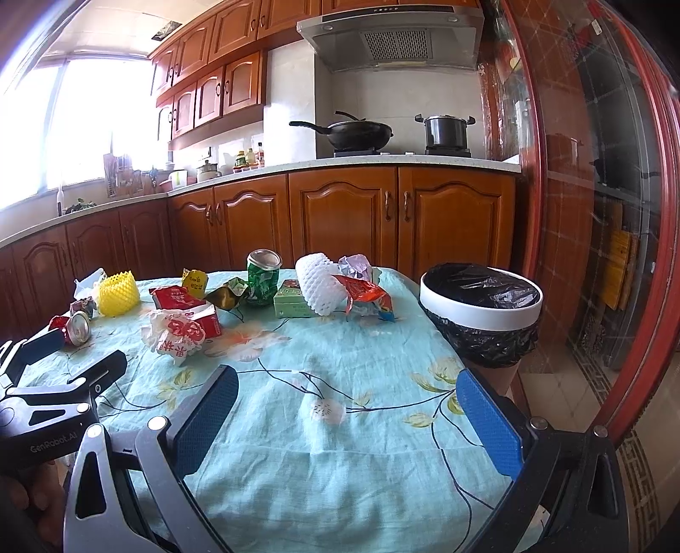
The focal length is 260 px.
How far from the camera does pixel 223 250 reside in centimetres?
125.2

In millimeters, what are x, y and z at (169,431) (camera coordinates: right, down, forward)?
(-56, 44, 60)

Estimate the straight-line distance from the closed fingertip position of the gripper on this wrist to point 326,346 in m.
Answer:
0.16

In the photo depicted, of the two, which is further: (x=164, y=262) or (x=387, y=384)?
(x=164, y=262)

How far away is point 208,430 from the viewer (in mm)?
77

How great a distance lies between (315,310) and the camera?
0.34 m

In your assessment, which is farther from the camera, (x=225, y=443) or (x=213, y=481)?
(x=225, y=443)

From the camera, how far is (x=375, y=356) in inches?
10.41

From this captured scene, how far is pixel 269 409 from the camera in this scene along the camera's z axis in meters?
0.19

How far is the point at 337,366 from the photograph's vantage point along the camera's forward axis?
250mm

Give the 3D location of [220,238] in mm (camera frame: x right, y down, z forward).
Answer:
(-650, -280, 1232)

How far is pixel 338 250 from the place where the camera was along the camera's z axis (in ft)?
3.50

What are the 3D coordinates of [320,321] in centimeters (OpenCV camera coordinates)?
(-3.4, 3.8, 34.4)

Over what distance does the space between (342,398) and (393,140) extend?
1.49 m

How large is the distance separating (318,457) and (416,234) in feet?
2.97

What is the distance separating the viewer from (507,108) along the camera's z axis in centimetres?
87.9

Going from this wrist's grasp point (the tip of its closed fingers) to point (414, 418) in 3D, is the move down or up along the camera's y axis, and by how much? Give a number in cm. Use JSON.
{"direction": "down", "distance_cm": 6.2}

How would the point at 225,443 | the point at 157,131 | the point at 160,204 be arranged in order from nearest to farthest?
the point at 225,443, the point at 160,204, the point at 157,131

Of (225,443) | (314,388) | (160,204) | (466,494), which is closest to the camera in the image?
(466,494)

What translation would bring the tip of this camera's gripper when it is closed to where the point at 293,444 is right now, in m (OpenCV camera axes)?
(-0.038, 0.072, 0.032)

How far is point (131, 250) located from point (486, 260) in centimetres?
175.9

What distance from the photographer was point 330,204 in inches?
39.44

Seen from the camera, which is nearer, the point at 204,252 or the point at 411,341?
the point at 411,341

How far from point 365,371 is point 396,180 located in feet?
2.71

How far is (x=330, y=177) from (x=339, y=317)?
0.78 metres

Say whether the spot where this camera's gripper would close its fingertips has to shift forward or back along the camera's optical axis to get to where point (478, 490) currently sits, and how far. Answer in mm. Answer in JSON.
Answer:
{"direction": "back", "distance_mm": 18}

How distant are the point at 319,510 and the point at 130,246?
1590 mm
